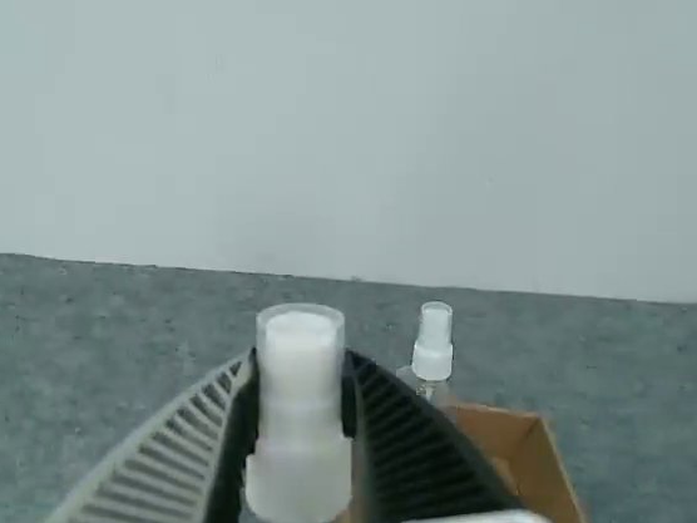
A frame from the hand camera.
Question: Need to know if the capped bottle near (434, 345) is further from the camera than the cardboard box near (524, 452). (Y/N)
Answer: N

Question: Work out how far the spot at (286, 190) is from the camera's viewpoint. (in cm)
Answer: Around 49.4 centimetres.

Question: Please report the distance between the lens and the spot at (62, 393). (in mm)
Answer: Looks like 380 millimetres.

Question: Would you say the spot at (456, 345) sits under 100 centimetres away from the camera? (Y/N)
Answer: Y

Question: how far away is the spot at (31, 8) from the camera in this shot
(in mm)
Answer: Roughly 373 millimetres from the viewpoint.

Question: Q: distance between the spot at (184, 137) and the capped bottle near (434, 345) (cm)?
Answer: Approximately 26.3 centimetres.

